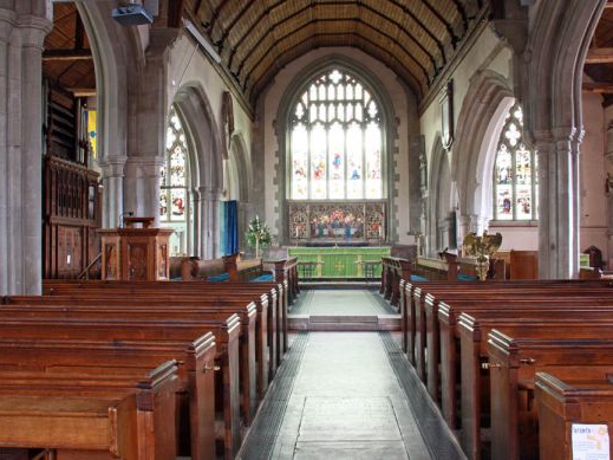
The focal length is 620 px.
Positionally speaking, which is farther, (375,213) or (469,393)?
(375,213)

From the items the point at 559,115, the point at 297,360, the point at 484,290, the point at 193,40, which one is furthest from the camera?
the point at 193,40

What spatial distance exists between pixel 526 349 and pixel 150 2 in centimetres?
635

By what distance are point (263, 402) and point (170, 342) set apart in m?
1.81

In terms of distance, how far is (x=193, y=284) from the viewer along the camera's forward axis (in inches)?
209

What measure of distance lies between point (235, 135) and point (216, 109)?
277 centimetres

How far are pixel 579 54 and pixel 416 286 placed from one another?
470cm

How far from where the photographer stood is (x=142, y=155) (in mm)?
8914

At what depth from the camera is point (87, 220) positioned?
11.2m

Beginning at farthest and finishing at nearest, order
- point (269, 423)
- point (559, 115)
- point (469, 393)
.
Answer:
1. point (559, 115)
2. point (269, 423)
3. point (469, 393)

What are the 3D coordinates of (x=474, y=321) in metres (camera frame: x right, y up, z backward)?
(0.76, -0.41, -2.80)

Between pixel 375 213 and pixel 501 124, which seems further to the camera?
pixel 375 213

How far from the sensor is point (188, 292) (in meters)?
4.45

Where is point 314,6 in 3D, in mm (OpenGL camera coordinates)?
(199, 5350, -14929)

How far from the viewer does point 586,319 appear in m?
2.90

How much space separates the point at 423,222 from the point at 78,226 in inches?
379

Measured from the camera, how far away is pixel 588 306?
3.40 meters

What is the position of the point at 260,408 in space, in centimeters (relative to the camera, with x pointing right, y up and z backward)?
(-29, -112, -391)

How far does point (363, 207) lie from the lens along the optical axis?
17.8 metres

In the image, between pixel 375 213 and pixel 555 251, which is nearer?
pixel 555 251

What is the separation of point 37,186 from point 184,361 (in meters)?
3.66

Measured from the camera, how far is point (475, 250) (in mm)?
6582

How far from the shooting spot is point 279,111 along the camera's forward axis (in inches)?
705
